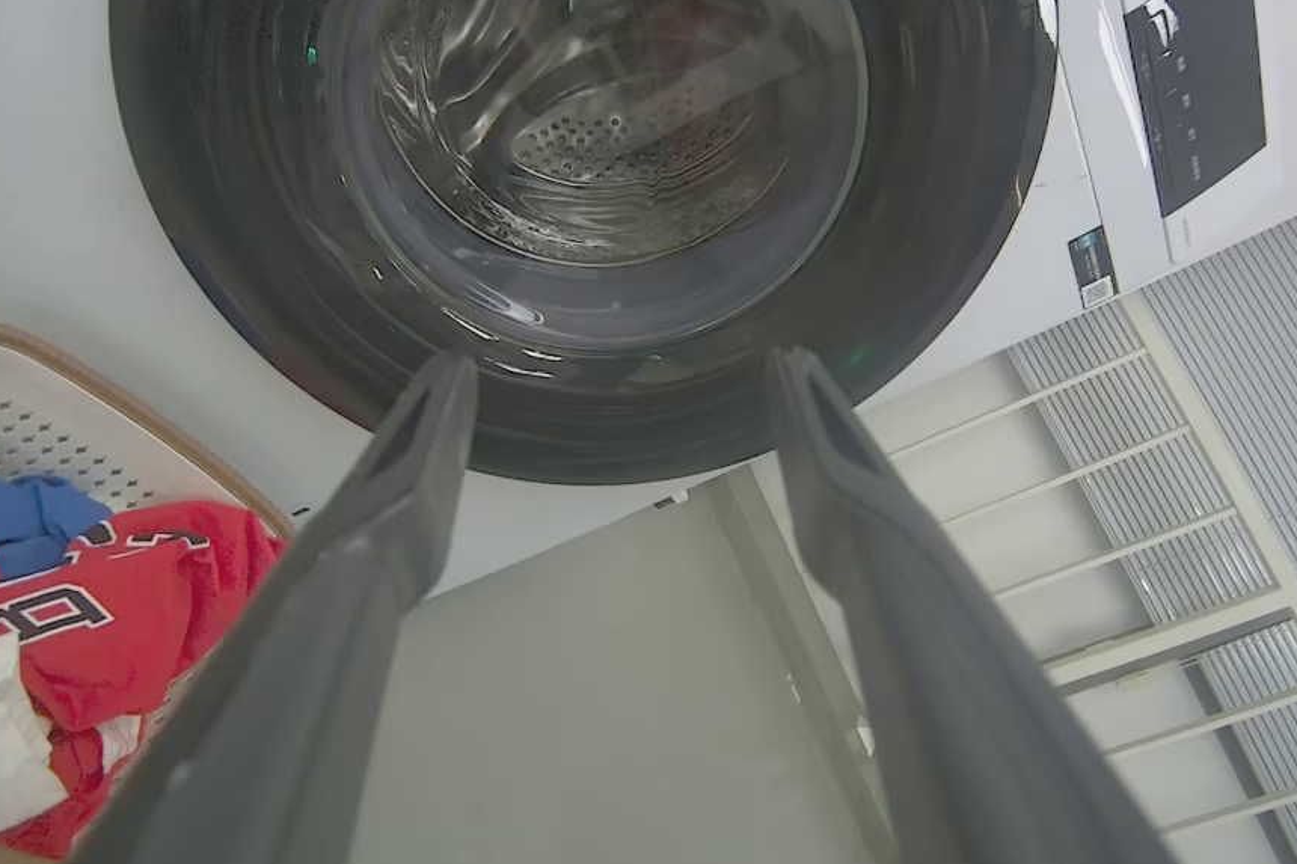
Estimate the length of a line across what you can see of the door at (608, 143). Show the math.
Actual size ≈ 48.9 cm
Edges: (128, 143), (1036, 143)
Size in the image = 1036 − 128 = 908 px
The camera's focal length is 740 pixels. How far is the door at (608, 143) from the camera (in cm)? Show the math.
Distance from the camera = focal length × actual size ÷ size in the image = 740 × 48.9 ÷ 908 = 39.9 cm
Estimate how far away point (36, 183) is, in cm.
42.9
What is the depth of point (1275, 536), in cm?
172.5
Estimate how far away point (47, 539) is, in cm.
43.5
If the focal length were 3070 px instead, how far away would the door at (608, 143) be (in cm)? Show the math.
Distance from the camera = focal length × actual size ÷ size in the image = 3070 × 48.9 ÷ 908 = 165.3 cm
